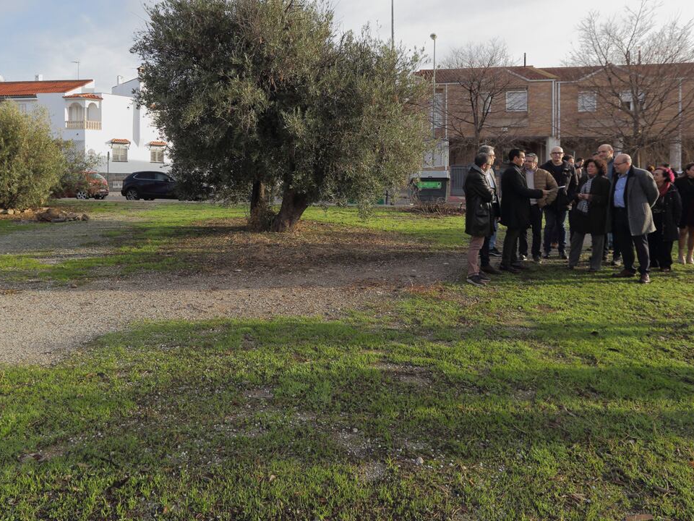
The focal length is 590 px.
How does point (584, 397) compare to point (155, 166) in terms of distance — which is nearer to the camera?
point (584, 397)

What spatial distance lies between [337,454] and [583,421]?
1.62 metres

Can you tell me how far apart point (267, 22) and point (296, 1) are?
113 cm

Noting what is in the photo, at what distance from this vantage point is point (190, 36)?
10.6 meters

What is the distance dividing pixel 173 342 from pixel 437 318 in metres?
2.72

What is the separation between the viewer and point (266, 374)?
4.52m

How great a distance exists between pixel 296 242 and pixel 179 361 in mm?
7176

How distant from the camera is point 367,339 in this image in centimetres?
548

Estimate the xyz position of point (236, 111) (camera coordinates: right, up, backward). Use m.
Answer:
(-1.98, 2.66, -10.45)

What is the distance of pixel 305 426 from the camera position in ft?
12.0

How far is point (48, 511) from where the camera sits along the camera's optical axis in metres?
2.80

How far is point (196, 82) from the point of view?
10608 millimetres

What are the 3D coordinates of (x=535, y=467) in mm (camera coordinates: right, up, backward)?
(1024, -1128, -3242)

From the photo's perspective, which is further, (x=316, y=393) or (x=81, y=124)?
(x=81, y=124)

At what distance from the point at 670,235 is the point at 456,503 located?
24.1 ft

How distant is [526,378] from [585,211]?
5045 millimetres

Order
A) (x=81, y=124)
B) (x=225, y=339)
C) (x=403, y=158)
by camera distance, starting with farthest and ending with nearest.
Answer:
(x=81, y=124), (x=403, y=158), (x=225, y=339)

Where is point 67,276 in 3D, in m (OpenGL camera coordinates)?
(-4.08, -0.24, -8.47)

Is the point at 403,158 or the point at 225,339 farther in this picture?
the point at 403,158

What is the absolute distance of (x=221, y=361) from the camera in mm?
4810

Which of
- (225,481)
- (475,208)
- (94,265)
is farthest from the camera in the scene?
(94,265)

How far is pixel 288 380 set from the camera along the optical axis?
4.38 meters

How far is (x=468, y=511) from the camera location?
287 cm
